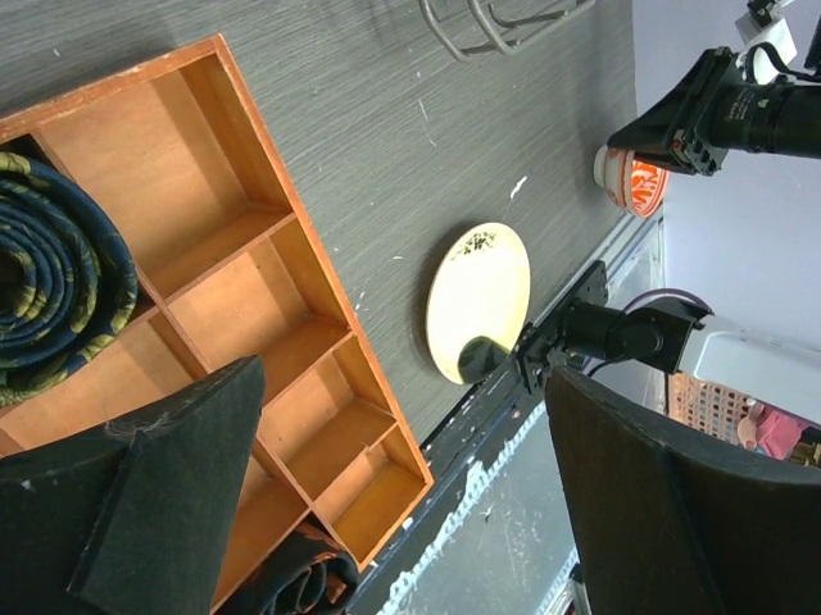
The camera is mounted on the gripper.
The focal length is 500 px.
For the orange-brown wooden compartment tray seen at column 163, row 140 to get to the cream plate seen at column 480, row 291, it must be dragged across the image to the right.
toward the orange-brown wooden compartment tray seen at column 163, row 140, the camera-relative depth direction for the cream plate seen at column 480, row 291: closer
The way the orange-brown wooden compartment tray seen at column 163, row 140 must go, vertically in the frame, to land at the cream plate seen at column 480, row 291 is down.
